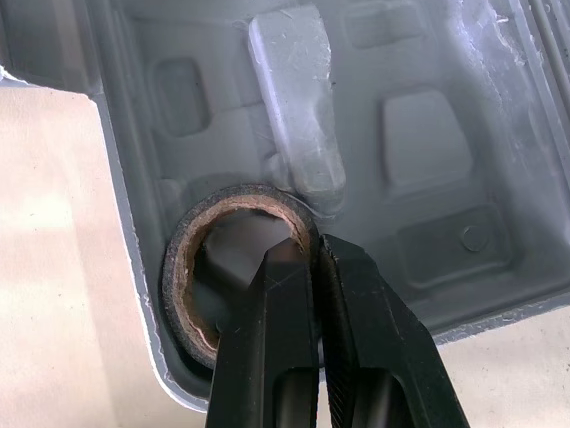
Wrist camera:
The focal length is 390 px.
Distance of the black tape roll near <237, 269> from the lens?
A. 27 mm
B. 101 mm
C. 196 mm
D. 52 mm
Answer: B.
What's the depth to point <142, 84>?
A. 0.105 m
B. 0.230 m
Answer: A.
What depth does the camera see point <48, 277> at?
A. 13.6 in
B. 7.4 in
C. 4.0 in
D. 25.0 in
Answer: C.
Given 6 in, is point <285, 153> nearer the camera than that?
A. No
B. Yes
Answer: B.
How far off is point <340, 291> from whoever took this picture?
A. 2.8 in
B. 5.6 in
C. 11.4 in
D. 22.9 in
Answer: A.
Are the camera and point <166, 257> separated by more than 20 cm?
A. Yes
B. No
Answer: B.
